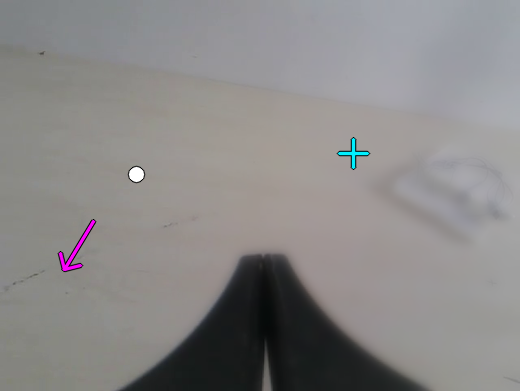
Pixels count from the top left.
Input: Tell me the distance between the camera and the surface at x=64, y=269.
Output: Roughly 31.1 centimetres from the viewpoint.
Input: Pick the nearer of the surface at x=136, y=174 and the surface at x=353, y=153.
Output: The closer one is the surface at x=136, y=174.
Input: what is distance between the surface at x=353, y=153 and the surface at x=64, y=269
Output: I get 38.6 centimetres.
